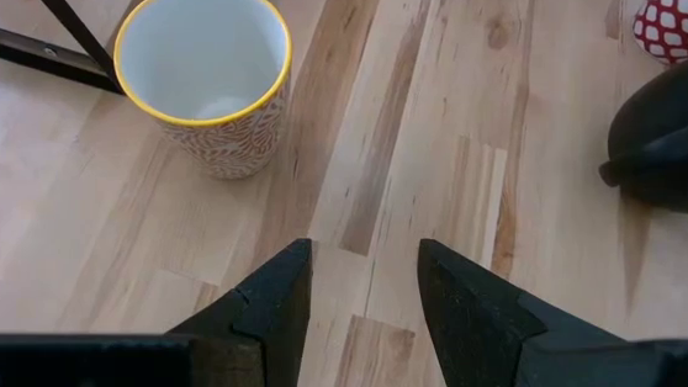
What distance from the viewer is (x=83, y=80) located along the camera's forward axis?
0.943 ft

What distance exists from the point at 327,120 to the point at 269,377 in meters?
0.260

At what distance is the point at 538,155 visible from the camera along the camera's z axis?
321mm

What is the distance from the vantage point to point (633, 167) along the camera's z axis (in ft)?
0.847

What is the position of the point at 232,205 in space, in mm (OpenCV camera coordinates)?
(-79, 8, 279)

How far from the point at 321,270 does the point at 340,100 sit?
133mm

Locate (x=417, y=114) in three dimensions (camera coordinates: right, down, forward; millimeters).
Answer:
(58, -63, 318)

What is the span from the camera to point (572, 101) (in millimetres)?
341

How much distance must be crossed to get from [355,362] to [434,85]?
22.0 cm

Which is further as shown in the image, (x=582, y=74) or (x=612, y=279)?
(x=582, y=74)

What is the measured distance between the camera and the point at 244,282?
78 millimetres

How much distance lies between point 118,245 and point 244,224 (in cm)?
8.3

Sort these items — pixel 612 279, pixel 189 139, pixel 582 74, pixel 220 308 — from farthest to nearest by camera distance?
pixel 582 74 > pixel 612 279 > pixel 189 139 > pixel 220 308

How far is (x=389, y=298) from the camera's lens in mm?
273

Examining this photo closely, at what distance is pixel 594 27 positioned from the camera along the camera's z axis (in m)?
0.369

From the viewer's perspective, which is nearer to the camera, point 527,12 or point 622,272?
point 622,272

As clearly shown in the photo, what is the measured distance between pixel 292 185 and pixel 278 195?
13mm

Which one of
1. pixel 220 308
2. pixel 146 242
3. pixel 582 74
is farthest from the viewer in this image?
pixel 582 74

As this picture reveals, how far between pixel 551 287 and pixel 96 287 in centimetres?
31.1

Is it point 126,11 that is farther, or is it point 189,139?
point 126,11

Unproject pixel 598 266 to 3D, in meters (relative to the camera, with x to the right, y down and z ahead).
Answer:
(0.188, 0.054, 0.299)

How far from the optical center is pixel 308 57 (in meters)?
0.322

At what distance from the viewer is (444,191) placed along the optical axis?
0.302 m
